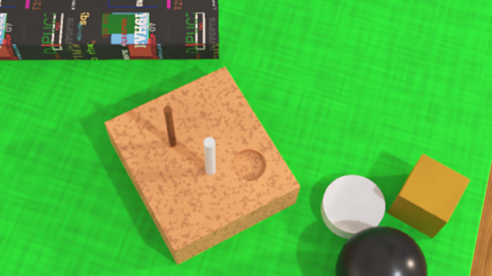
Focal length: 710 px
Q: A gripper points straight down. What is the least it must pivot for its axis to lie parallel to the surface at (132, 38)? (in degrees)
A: 90
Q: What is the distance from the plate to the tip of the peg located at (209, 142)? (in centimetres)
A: 4.9
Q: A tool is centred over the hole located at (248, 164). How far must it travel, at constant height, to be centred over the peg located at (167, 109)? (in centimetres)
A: 6.0
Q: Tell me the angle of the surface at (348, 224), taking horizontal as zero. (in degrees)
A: 0
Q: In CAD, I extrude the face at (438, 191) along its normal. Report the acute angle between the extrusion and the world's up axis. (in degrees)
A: 0
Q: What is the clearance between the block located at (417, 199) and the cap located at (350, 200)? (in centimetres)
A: 0.5
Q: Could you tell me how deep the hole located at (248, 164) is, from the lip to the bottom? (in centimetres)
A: 0.5
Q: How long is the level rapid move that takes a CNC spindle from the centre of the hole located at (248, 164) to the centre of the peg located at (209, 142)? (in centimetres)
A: 2.9
